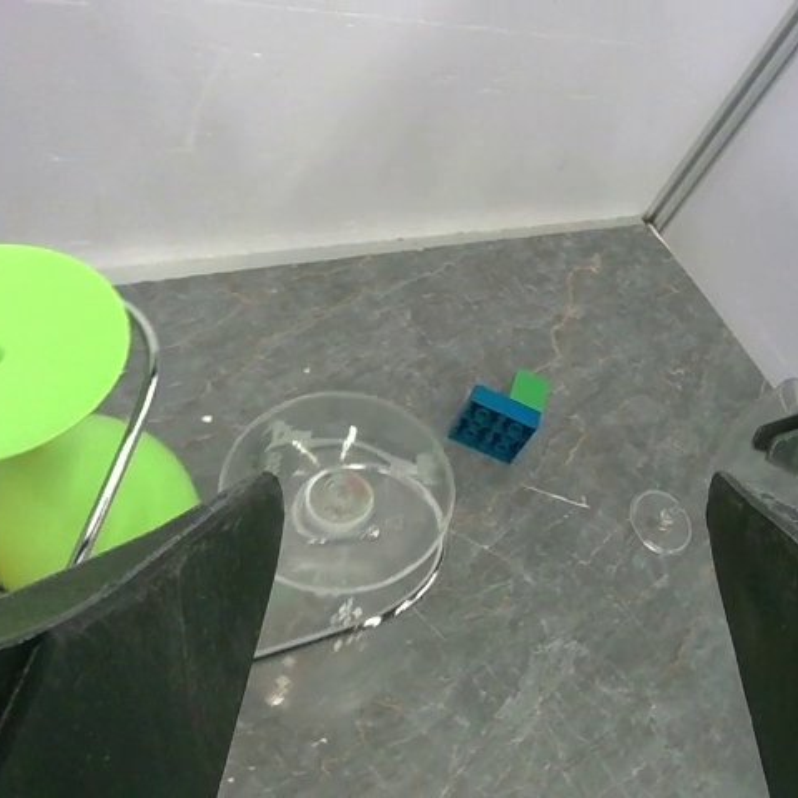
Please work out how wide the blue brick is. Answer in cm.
Best guess: 6.3 centimeters.
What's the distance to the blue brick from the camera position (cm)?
Roughly 63.4 centimeters from the viewpoint.
